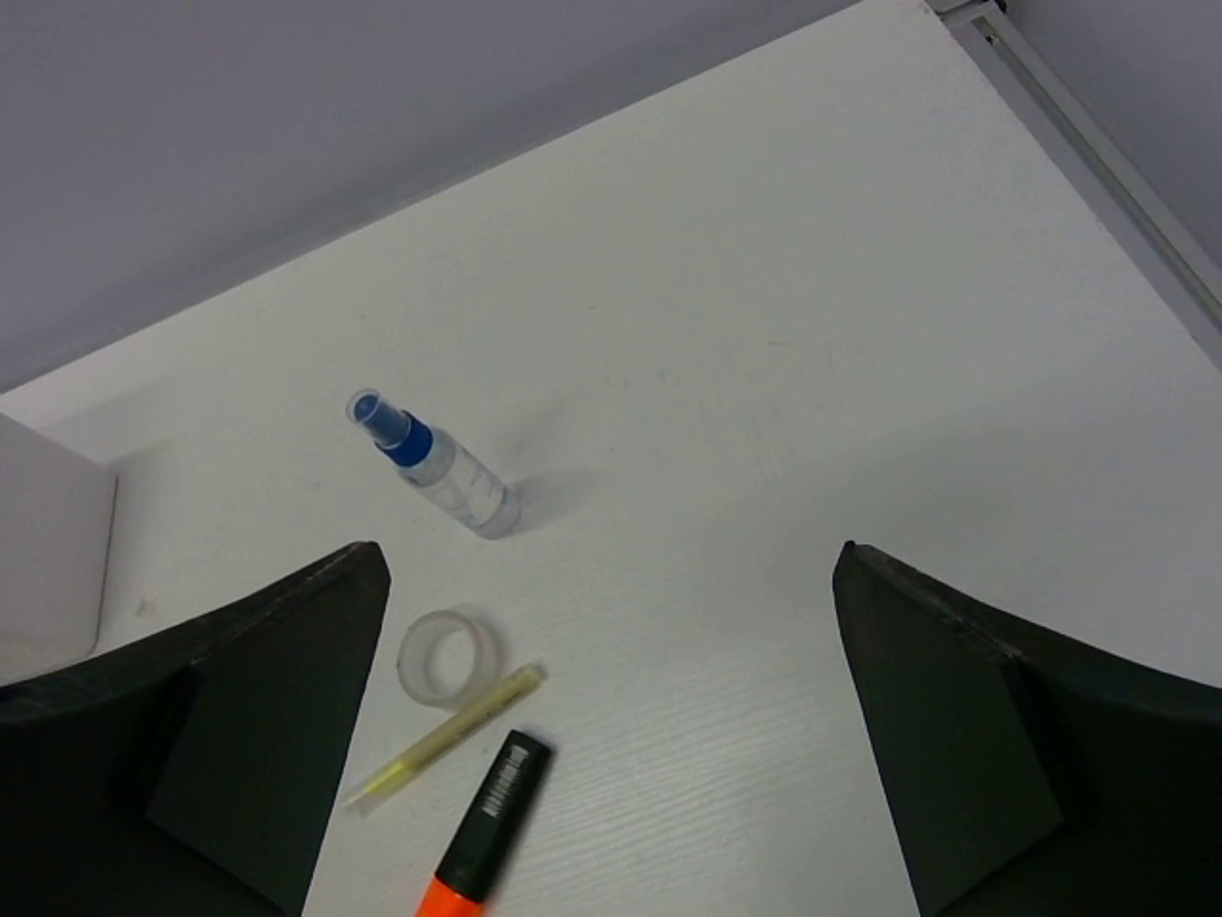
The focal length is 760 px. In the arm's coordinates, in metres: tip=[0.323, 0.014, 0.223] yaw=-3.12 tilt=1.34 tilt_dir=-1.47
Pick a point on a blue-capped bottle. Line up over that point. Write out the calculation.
Blue-capped bottle: pixel (434, 463)
Going straight down, the gripper lands at: (768, 718)
Error right in the picture ≈ -0.134 m
Error up in the picture ≈ 0.109 m
Picture right, in the arm's axes = (cos(yaw), sin(yaw)) = (cos(-3.12), sin(-3.12)) = (-1.000, -0.022)
Picture up, in the arm's axes = (-sin(yaw), cos(yaw)) = (0.022, -1.000)
Move = error right × picture right + error up × picture up = -0.134 × (-1.000, -0.022) + 0.109 × (0.022, -1.000) = (0.136, -0.106) m
Goal = tip + move = (0.323, 0.014) + (0.136, -0.106) = (0.459, -0.092) m
Distance to move = √(0.136² + (-0.106)²) = 0.172 m
Lined up already (within 0.02 m)? 0.172 ≥ 0.02, so no
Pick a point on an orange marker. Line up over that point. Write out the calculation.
Orange marker: pixel (482, 845)
Going straight down, the gripper lands at: (768, 718)
Error right in the picture ≈ -0.132 m
Error up in the picture ≈ -0.053 m
Picture right, in the arm's axes = (cos(yaw), sin(yaw)) = (cos(-3.12), sin(-3.12)) = (-1.000, -0.022)
Picture up, in the arm's axes = (-sin(yaw), cos(yaw)) = (0.022, -1.000)
Move = error right × picture right + error up × picture up = -0.132 × (-1.000, -0.022) + (-0.053) × (0.022, -1.000) = (0.131, 0.056) m
Goal = tip + move = (0.323, 0.014) + (0.131, 0.056) = (0.454, 0.070) m
Distance to move = √(0.131² + 0.056²) = 0.142 m
Lined up already (within 0.02 m)? 0.142 ≥ 0.02, so no
